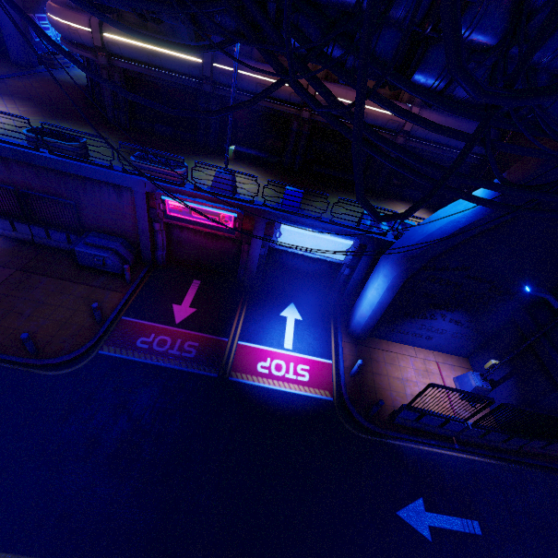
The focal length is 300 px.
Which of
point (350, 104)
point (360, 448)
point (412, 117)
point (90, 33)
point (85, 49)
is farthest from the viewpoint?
point (85, 49)

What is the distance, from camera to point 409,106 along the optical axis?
14.1 meters

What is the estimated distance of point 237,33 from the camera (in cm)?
553

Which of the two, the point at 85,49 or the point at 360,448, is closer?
the point at 360,448

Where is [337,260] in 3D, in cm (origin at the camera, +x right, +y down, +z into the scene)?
(274, -86, 1378)

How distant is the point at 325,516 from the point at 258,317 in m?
7.96

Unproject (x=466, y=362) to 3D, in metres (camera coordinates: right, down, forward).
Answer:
(9.51, 4.26, 14.85)

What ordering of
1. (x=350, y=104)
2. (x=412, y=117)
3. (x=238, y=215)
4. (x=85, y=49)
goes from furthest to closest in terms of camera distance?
(x=85, y=49)
(x=238, y=215)
(x=412, y=117)
(x=350, y=104)

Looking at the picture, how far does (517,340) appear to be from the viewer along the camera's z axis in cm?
1247

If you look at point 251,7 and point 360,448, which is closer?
point 251,7

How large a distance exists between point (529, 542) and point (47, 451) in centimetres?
1576

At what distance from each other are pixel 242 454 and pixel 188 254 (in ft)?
32.5

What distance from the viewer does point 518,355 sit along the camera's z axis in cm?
1228

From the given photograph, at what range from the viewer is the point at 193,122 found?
16.7 metres

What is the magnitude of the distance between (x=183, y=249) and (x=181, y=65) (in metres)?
8.75

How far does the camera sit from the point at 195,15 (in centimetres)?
534

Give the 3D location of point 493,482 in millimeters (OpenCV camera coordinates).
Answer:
(8049, 7624, 11002)

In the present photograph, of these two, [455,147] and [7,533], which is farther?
[455,147]

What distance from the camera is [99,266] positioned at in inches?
549

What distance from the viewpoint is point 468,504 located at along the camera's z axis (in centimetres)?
1029

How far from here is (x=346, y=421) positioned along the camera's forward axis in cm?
1160

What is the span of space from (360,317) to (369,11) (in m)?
13.0

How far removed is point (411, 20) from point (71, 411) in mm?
12707
